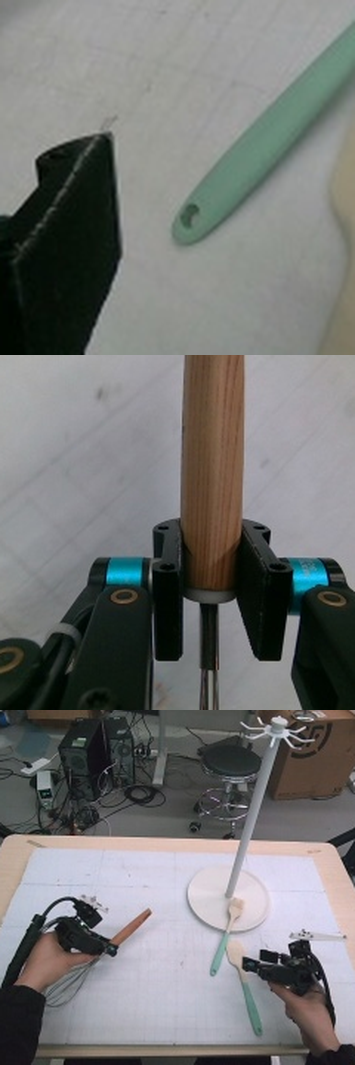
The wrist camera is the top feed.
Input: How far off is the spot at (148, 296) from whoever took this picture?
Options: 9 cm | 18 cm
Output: 18 cm
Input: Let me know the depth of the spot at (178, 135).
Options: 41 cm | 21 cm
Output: 21 cm
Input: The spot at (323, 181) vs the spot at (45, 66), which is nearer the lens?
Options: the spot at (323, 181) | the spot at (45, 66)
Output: the spot at (323, 181)
